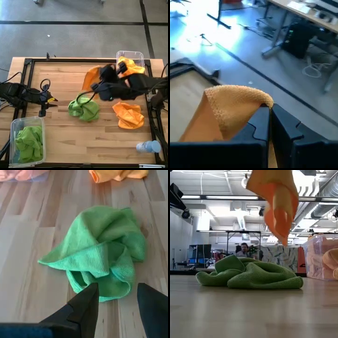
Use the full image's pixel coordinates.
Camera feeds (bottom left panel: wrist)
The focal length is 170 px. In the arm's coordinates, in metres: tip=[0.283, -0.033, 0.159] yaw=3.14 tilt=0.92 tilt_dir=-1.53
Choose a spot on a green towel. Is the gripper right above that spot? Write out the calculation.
Green towel: pixel (99, 256)
Going straight down, the gripper lands at: (118, 335)
Error right in the picture: about -0.025 m
Error up in the picture: about 0.107 m
Picture right, in the arm's axes = (cos(yaw), sin(yaw)) = (cos(3.14), sin(3.14)) = (-1.000, 0.002)
Picture up, in the arm's axes = (-sin(yaw), cos(yaw)) = (-0.002, -1.000)
Move = error right * picture right + error up * picture up = -0.025 * (-1.000, 0.002) + 0.107 * (-0.002, -1.000) = (0.025, -0.107) m
Target = tip + move = (0.283, -0.033) + (0.025, -0.107) = (0.308, -0.140) m
Distance to move = sqrt(0.025^2 + (-0.107)^2) = 0.110 m
Lined up (within 0.02 m)? 0.110 >= 0.02, so no
